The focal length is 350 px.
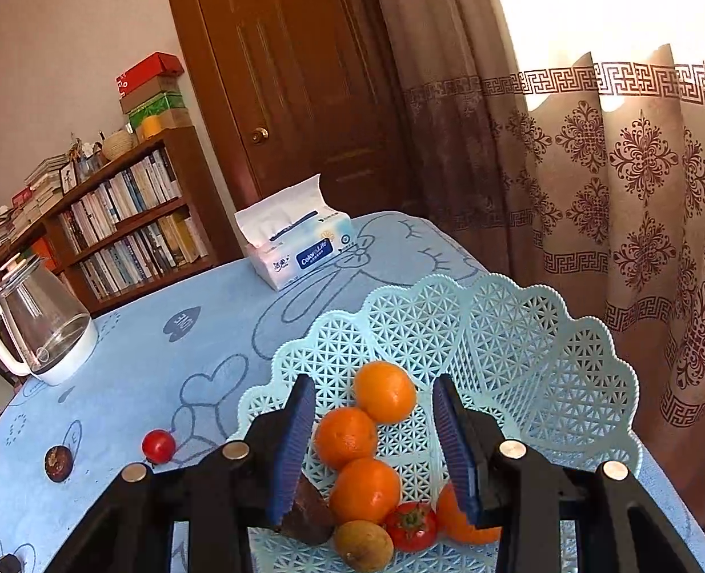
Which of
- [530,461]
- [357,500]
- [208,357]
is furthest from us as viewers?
[208,357]

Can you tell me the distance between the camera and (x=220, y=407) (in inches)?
10.77

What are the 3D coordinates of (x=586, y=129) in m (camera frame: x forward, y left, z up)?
(0.523, -0.450, 0.311)

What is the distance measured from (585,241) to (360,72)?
3.353 ft

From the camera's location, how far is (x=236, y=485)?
6.7cm

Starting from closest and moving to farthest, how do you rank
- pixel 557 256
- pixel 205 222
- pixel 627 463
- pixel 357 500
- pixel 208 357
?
pixel 627 463
pixel 357 500
pixel 208 357
pixel 557 256
pixel 205 222

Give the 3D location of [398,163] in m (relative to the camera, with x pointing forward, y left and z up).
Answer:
(1.330, -0.179, 0.491)

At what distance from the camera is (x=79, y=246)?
1.277 m

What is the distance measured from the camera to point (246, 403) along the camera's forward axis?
0.649 feet

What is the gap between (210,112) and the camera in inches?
48.10

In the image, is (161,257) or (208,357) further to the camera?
(161,257)

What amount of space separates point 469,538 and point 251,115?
1.443 m

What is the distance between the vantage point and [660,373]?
1.323ft

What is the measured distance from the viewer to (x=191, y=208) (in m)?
1.177

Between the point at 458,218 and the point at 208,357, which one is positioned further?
the point at 458,218

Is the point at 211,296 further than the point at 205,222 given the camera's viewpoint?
No

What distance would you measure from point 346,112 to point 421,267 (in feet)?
3.613

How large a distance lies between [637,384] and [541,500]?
0.106 m

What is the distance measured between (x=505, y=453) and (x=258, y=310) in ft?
1.168

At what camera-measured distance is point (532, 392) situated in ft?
0.607

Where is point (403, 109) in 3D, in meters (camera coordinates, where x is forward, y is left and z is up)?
(1.236, -0.191, 0.688)

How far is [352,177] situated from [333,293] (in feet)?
3.542

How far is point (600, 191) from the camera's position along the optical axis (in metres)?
0.567
